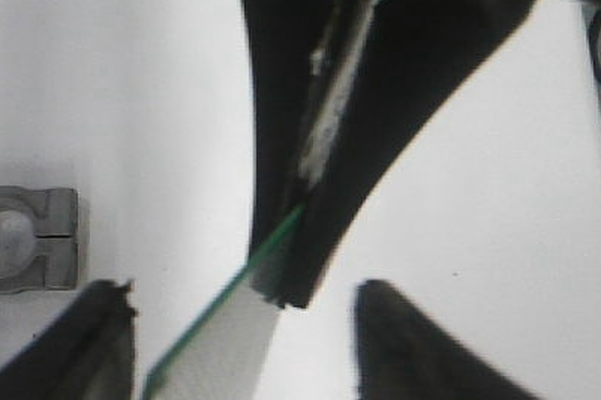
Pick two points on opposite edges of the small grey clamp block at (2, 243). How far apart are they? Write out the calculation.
Physical size ≈ 4.0 cm
Edges: (2, 186), (2, 292)
Size in pixels = 292 − 186 = 106 px
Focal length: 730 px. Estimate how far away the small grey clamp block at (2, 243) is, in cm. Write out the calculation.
Distance = focal length × physical size / size in pixels = 730 × 4.0 / 106 = 27.5 cm
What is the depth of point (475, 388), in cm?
8.2
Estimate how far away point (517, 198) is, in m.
0.297
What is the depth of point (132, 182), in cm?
29.5
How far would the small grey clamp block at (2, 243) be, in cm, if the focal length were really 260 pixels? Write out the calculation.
Distance = focal length × physical size / size in pixels = 260 × 4.0 / 106 = 9.8 cm
